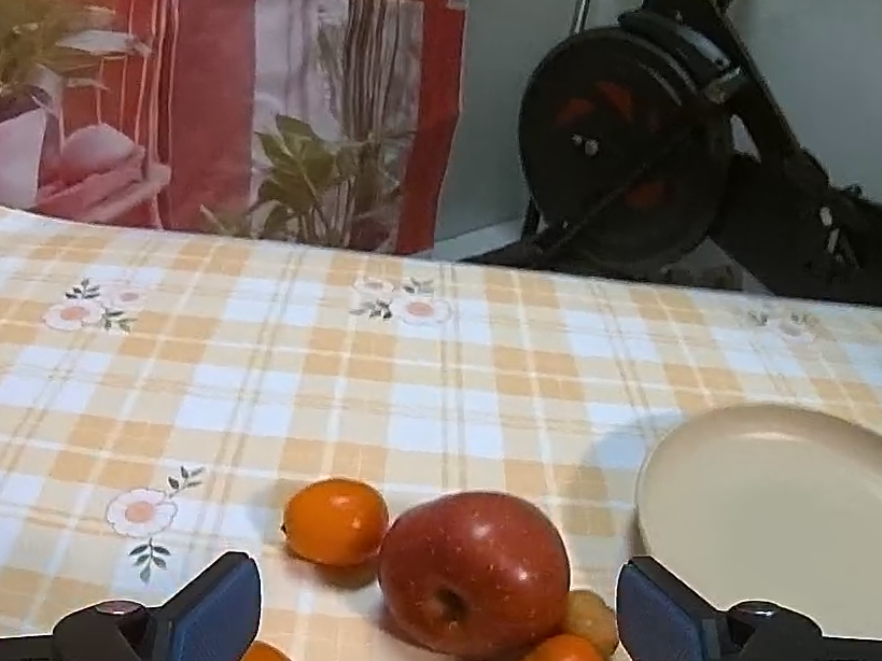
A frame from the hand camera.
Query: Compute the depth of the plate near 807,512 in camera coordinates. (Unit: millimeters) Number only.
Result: 363
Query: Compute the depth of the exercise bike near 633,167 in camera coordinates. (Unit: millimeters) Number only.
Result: 1406
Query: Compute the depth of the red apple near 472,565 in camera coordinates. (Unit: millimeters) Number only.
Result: 258
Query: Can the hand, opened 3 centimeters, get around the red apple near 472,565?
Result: no
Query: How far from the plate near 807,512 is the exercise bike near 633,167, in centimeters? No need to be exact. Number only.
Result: 115
